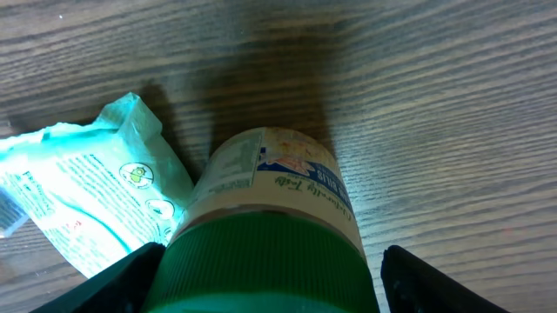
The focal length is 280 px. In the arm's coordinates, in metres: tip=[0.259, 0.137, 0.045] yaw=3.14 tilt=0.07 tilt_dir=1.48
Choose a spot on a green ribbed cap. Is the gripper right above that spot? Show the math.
Green ribbed cap: at (258, 261)
Spot straight below the gripper: (277, 174)
Gap right in the image ≈ -0.003 m
Gap up in the image ≈ 0.023 m (measured in the arm's xy plane; from this camera angle, the point appears below the landing spot)
Image right, in the arm's axes = (cos(yaw), sin(yaw)) = (cos(3.14), sin(3.14)) = (-1.000, 0.002)
Image up, in the arm's axes = (-sin(yaw), cos(yaw)) = (-0.002, -1.000)
Move = gap right * image right + gap up * image up = -0.003 * (-1.000, 0.002) + 0.023 * (-0.002, -1.000) = (0.003, -0.023) m
Target = tip + move = (0.259, 0.137) + (0.003, -0.023) = (0.262, 0.114) m
Length of the move = sqrt(0.003^2 + (-0.023)^2) = 0.023 m
Lined up (within 0.02 m)? 0.023 >= 0.02, so no
